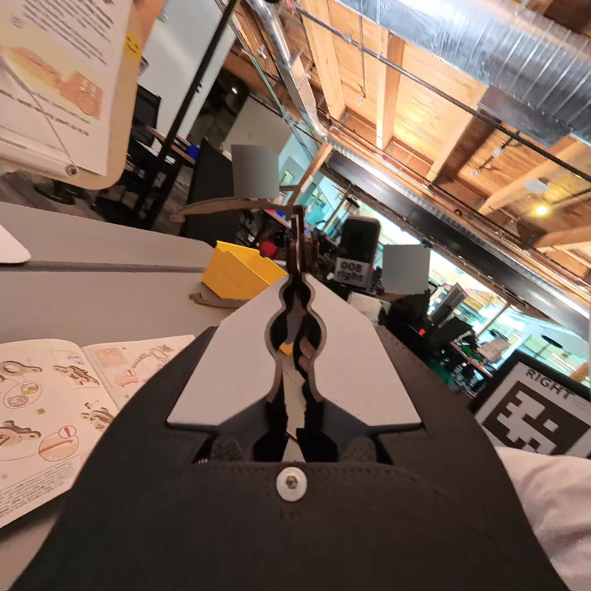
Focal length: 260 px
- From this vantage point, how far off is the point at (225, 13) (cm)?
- Around 156.2cm.
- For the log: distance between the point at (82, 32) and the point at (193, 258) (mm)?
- Around 462mm.
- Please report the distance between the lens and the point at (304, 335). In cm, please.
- Around 26.1cm.
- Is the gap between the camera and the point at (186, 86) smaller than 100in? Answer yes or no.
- No.
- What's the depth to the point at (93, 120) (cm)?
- Around 32.1cm.
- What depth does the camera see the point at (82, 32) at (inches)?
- Around 11.3in.
